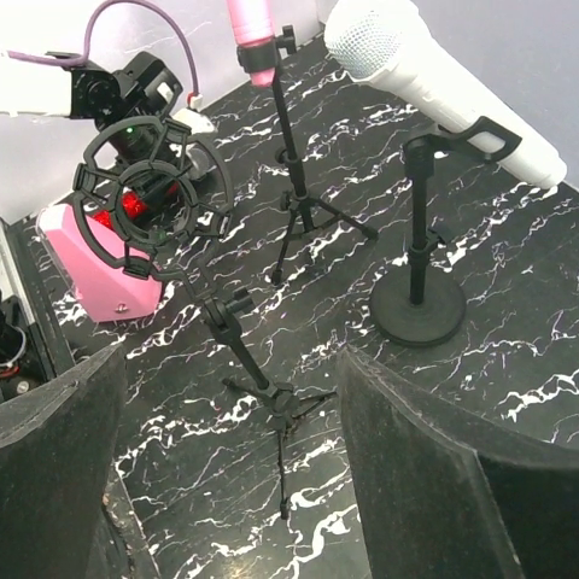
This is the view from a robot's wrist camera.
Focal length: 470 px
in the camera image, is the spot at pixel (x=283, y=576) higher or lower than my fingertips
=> In the camera image, the spot at pixel (x=283, y=576) appears lower than the fingertips.
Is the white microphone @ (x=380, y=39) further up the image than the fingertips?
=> Yes.
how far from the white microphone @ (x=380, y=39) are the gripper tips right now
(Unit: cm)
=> About 21.3 cm from the white microphone @ (x=380, y=39).
